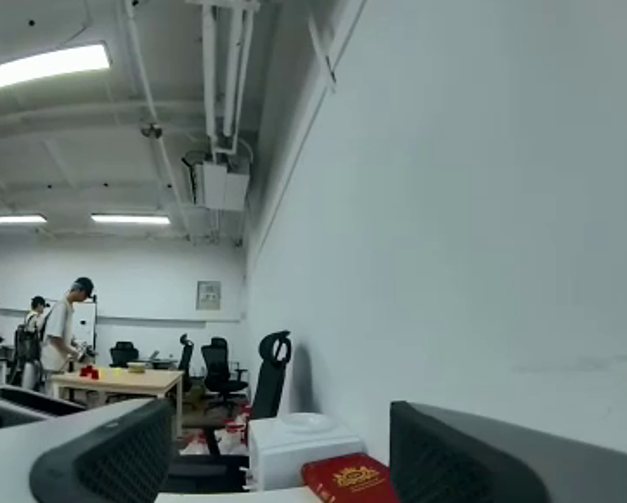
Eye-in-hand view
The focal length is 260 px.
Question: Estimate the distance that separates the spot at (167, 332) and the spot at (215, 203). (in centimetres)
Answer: 262

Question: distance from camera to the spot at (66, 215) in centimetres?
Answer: 368

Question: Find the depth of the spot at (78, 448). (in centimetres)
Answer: 4

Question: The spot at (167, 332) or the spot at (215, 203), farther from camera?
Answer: spot at (167, 332)

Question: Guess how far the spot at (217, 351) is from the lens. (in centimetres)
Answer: 373

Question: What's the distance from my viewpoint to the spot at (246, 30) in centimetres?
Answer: 128

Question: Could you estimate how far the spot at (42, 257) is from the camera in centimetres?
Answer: 358

